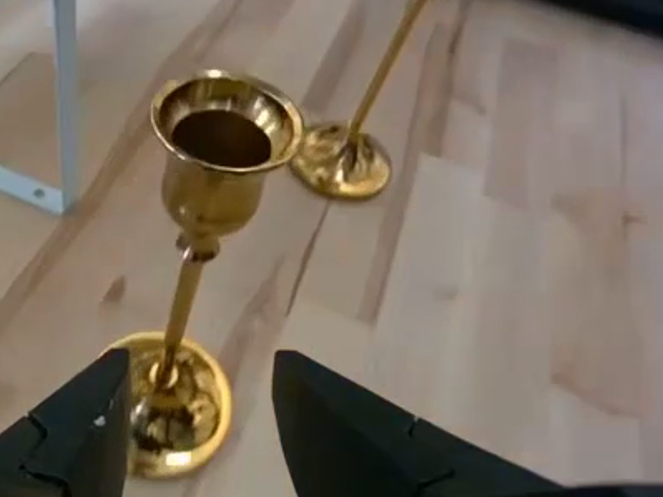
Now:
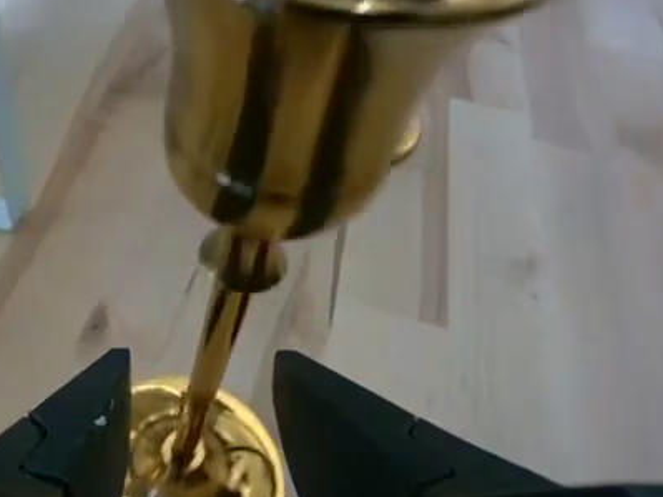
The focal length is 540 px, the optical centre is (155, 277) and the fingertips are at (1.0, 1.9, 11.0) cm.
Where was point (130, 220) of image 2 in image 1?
[151, 218]
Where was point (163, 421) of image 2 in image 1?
[151, 358]
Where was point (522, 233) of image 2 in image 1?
[452, 267]
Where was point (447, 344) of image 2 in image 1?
[372, 338]
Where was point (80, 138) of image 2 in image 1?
[122, 150]
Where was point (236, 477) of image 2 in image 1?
[194, 407]
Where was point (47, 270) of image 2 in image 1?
[85, 248]
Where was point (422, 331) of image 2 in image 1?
[355, 327]
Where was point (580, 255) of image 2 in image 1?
[494, 290]
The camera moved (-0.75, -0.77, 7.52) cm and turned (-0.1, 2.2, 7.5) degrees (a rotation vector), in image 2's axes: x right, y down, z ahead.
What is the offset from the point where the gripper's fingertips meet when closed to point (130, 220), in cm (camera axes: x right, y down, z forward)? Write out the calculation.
Match in image 1: (151, 218)
Lens distortion: small
Corrected for the turn = (151, 218) rotated by (0.1, -2.2, -7.5) degrees = (123, 219)
Disparity in x = 123 - 130 = -7 px, too small to triangulate
Depth by eye: about 23.2 cm
Right of the camera = (x - centre x) * depth / focal length = (130 - 155) * 23.2 / 540 = -1.1 cm
Down from the camera = (y - centre y) * depth / focal length = (220 - 277) * 23.2 / 540 = -2.4 cm
From the fingertips = (right, down, depth) - fingertips = (-1.1, -2.4, 23.2) - (1.0, 1.9, 11.0) = (-2.1, -4.3, 12.2) cm
Between the fingers? no
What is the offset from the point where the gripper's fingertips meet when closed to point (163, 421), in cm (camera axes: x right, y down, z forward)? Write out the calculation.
Match in image 1: (151, 358)
Lens distortion: small
Corrected for the turn = (151, 358) rotated by (0.1, -2.2, -7.5) degrees = (141, 358)
Disparity in y = 358 - 421 = -63 px
Pixels from centre = 358 - 277 = 81 px
Depth = (focal length * move down - pixels from centre * move ahead) / disparity = (540 * (-0.77) - 81 * 7.52) / (-63) = (-415.8 - 609.12) / (-63) = -1024.92 / (-63) = 16.3 cm
Right of the camera = (x - centre x) * depth / focal length = (163 - 155) * 16.3 / 540 = 0.2 cm
Down from the camera = (y - centre y) * depth / focal length = (421 - 277) * 16.3 / 540 = 4.3 cm
From the fingertips = (right, down, depth) - fingertips = (0.2, 4.3, 16.3) - (1.0, 1.9, 11.0) = (-0.8, 2.4, 5.3) cm
Between the fingers? no
